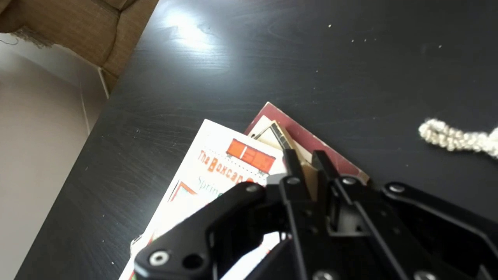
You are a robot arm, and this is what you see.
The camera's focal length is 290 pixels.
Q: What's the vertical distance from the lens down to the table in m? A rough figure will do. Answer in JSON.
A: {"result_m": 0.19}
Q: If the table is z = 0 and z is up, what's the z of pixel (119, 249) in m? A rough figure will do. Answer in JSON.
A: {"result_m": 0.00}
